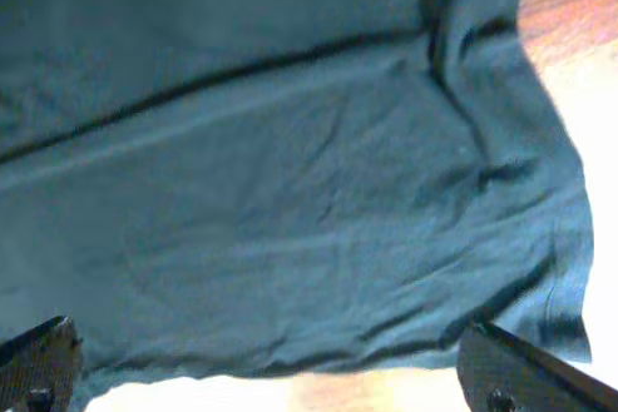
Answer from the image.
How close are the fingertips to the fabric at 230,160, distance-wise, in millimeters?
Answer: Roughly 236 millimeters.
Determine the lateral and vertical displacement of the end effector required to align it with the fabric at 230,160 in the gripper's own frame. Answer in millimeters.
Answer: 33 millimeters to the left, 41 millimeters down.
